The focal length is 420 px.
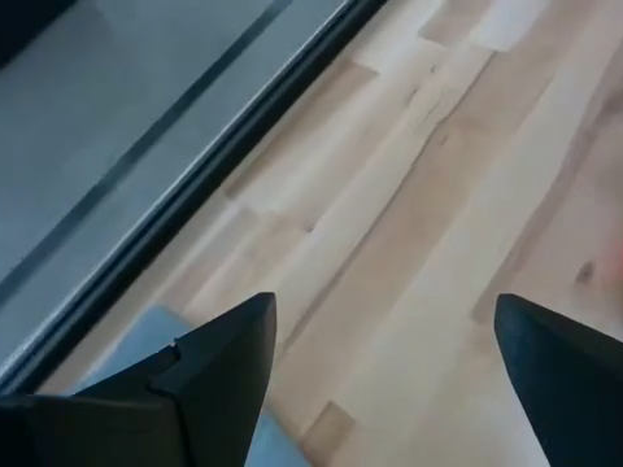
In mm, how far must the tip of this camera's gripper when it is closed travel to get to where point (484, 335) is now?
186

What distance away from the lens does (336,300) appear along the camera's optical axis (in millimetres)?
301

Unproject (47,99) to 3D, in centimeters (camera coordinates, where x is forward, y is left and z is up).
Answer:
(217.9, 129.3, 66.1)

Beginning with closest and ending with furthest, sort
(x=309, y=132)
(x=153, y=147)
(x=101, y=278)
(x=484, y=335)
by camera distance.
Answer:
(x=484, y=335)
(x=101, y=278)
(x=309, y=132)
(x=153, y=147)

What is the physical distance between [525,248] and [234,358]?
10.20 inches

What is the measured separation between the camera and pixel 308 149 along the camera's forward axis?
0.37 metres

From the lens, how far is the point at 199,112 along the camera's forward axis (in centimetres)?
186.9

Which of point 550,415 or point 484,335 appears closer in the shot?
point 550,415

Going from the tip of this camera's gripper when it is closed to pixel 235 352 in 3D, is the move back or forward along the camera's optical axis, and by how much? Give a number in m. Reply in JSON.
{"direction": "back", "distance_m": 0.029}

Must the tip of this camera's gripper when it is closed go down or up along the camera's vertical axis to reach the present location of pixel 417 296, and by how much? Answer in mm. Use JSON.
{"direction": "down", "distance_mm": 23}

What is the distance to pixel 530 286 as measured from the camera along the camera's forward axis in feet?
0.88

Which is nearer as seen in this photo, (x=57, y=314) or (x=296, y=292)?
(x=296, y=292)

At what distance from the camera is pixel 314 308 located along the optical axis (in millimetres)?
303

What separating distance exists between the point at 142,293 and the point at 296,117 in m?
0.20

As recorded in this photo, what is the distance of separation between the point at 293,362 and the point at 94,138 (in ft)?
6.58

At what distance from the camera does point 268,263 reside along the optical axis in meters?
0.33

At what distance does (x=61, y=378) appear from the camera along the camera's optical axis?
0.33m

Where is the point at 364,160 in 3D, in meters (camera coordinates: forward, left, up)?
(0.346, -0.044, 0.061)

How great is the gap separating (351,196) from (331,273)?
0.215ft

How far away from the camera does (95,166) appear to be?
189.2 cm

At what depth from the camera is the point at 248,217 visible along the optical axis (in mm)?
352

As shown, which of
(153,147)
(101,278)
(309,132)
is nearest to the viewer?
(101,278)

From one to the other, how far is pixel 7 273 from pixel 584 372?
82.47 inches

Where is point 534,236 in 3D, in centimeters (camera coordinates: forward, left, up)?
(28.1, -15.6, -0.2)

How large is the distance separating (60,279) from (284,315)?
1.66m

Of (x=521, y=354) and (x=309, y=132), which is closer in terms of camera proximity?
(x=521, y=354)

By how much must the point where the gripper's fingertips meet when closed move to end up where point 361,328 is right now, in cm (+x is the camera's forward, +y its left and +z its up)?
(17.9, -1.5, -4.5)
